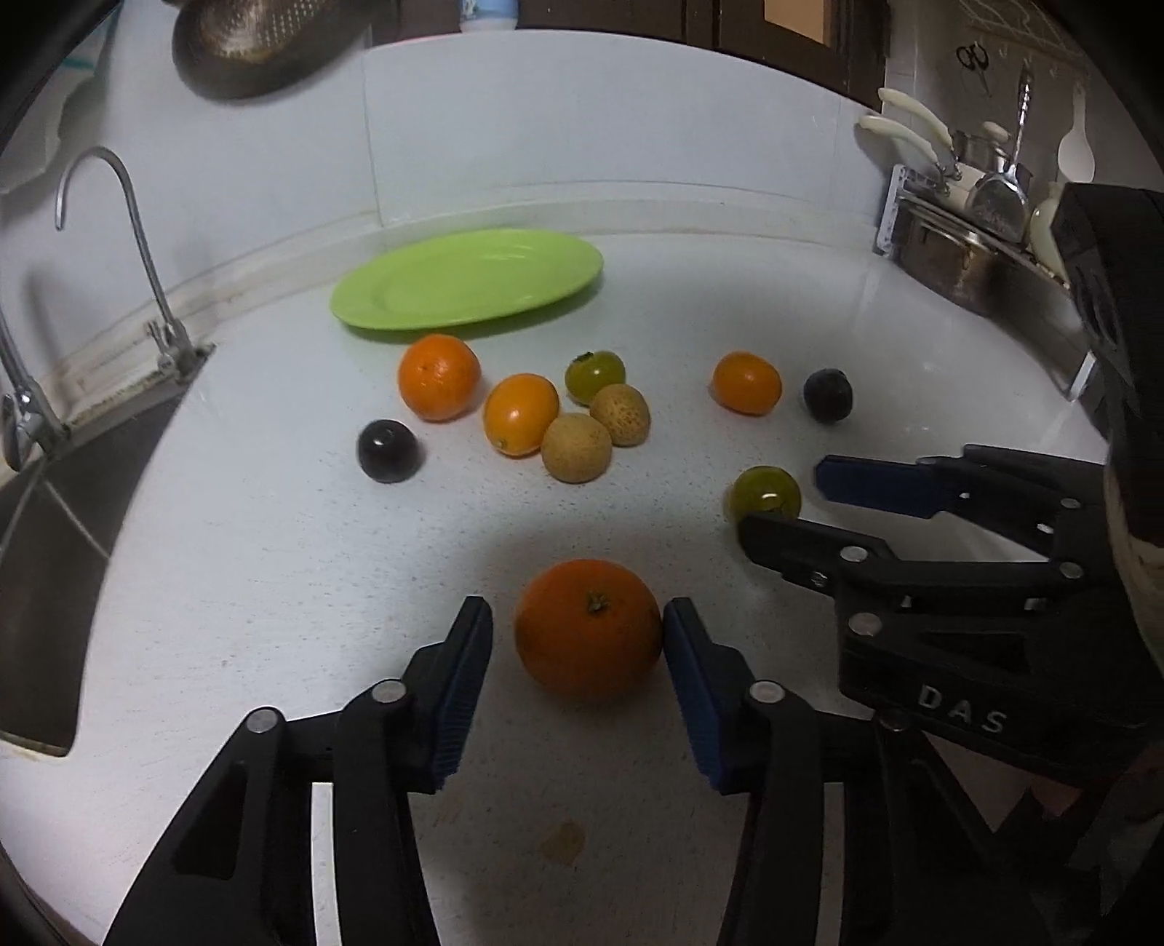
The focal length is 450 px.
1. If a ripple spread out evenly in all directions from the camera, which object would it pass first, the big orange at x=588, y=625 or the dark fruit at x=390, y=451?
the big orange
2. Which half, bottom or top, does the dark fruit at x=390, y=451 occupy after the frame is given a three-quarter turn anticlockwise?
top
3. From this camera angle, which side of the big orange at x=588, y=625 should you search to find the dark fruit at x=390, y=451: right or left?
left
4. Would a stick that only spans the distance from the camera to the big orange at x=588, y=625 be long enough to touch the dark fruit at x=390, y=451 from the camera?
no
